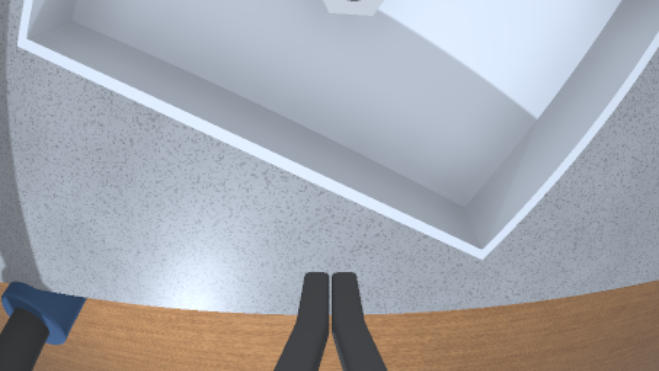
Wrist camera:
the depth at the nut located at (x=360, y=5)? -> 5.8 inches.
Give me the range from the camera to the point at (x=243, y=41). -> 6.8 inches.
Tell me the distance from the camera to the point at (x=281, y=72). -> 7.1 inches.
